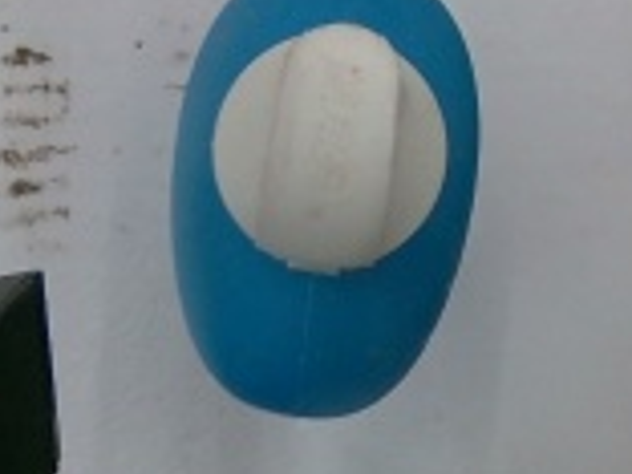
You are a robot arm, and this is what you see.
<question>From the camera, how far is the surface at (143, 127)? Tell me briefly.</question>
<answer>The surface at (143, 127) lies at roughly 31.2 centimeters from the camera.</answer>
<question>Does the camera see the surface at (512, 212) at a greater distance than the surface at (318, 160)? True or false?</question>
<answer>True</answer>
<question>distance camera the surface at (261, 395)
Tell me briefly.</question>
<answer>The distance from the camera to the surface at (261, 395) is 16.5 centimeters.</answer>
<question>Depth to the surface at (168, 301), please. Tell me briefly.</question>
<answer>In this image, the depth of the surface at (168, 301) is roughly 31.5 centimeters.</answer>
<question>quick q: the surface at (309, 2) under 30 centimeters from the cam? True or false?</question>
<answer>True</answer>
